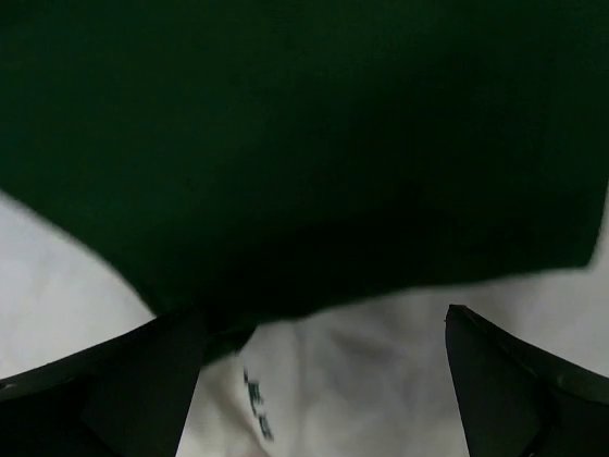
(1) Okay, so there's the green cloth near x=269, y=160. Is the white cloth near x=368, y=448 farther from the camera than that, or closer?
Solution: farther
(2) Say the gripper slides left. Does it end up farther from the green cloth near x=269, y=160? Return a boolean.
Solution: false
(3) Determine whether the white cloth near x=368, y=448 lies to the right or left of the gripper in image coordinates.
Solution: right
